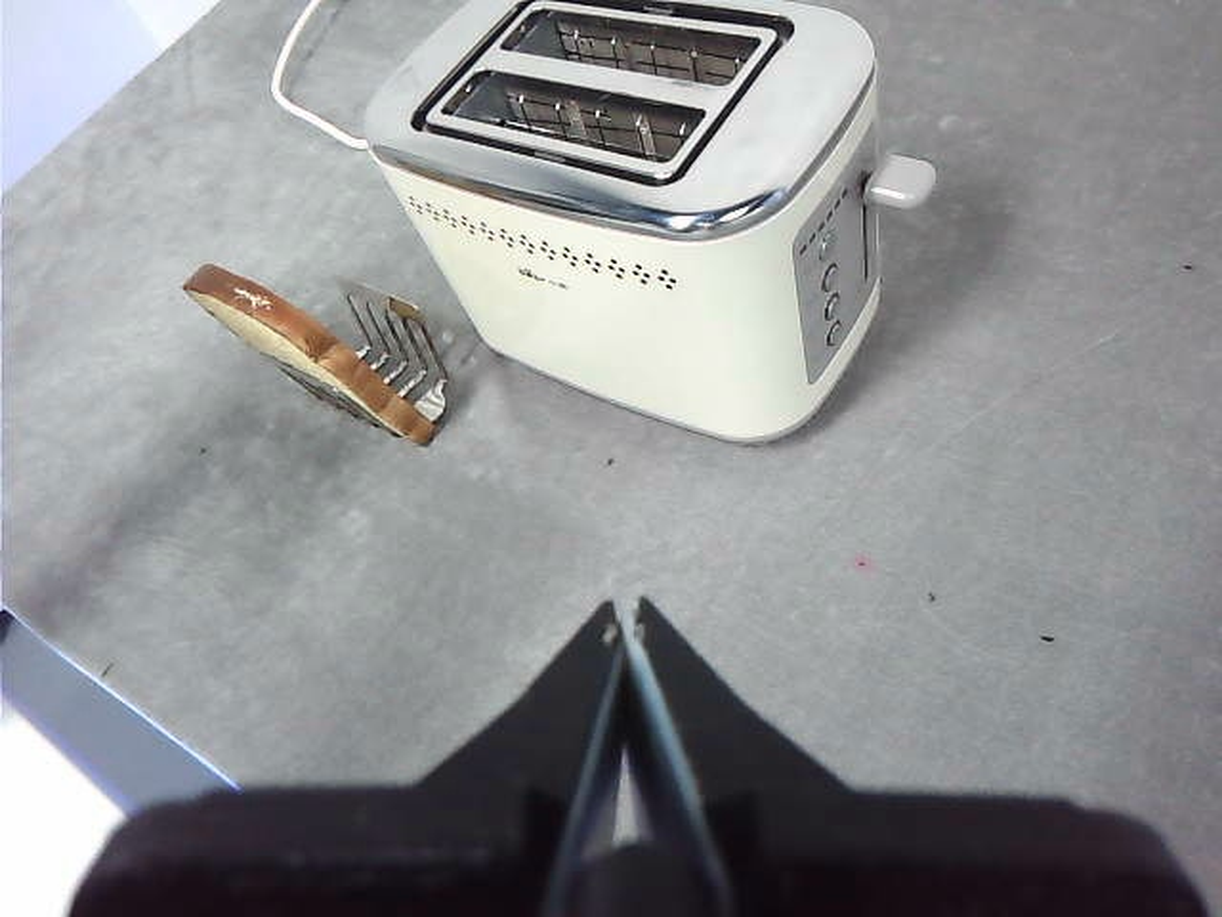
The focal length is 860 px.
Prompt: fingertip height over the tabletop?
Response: 303 millimetres

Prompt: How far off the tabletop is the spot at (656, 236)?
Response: 171 millimetres

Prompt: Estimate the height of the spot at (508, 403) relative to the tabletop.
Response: 0 millimetres

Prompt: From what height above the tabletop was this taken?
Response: 420 millimetres

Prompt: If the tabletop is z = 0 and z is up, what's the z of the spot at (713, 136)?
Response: 181 millimetres

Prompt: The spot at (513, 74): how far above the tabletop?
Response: 181 millimetres

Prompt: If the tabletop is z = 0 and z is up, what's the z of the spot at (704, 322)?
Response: 119 millimetres

